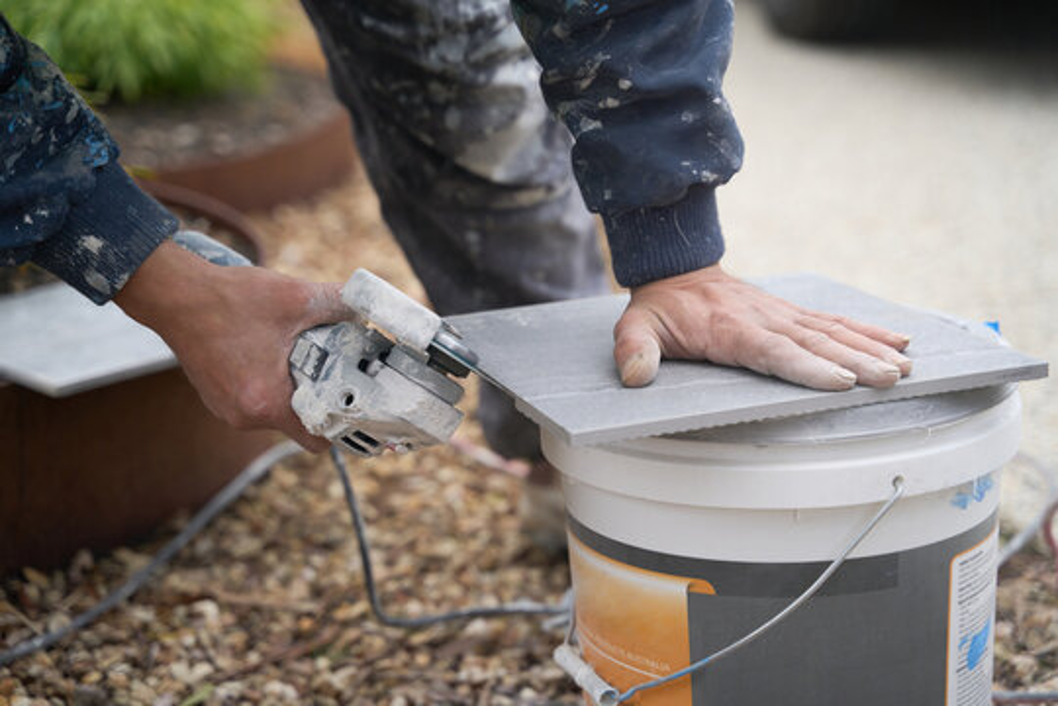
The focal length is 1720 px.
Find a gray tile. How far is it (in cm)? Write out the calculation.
Pixel: (710, 393)
Endpoints: (486, 369), (1045, 363)
Span in the image = sqrt((1045 - 486)**2 + (369 - 363)**2) = 559 px
True span ~ 35.0 cm
Depth = focal length * true span / span in the image = 1720 * 35.0 / 559 = 107.7 cm
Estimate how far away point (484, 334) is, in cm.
116.3
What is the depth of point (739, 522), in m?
1.051
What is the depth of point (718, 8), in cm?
116.4
